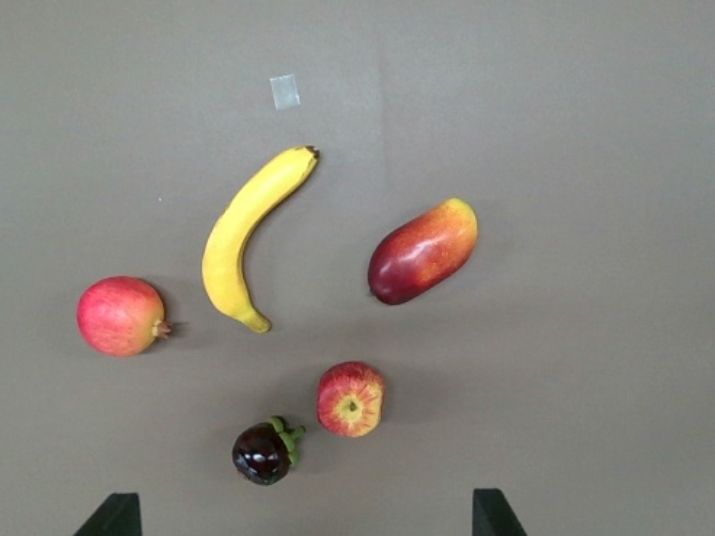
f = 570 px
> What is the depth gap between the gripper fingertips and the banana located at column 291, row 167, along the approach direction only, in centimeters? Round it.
37 centimeters
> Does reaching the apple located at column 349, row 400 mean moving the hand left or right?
right
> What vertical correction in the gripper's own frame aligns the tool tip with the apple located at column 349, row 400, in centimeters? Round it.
7 centimeters down
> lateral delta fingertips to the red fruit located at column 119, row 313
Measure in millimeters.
198 millimeters left
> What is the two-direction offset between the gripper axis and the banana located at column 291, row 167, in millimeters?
41 millimeters left / 144 millimeters up
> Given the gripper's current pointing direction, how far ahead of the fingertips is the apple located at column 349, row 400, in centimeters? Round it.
36 centimeters
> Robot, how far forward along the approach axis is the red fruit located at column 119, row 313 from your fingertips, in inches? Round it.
14 inches
